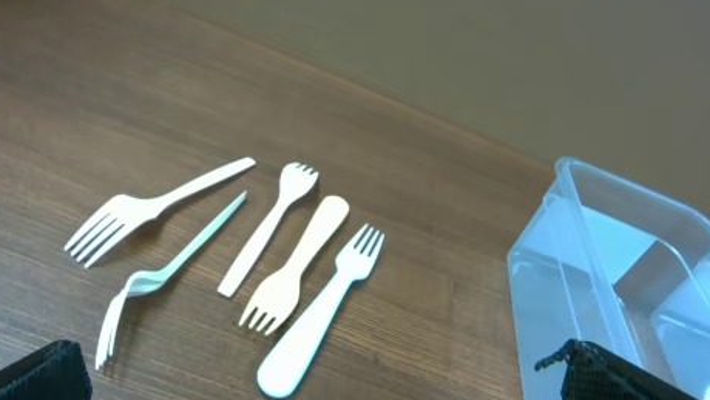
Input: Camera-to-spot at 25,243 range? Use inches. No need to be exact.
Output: 11
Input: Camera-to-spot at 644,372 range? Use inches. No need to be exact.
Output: 3
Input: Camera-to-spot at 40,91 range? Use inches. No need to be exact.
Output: 15
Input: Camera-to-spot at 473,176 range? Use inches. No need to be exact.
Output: 21
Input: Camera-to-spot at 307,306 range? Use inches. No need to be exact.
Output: 13
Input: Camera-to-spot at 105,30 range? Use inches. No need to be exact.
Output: 20
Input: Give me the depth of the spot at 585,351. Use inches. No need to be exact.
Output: 4
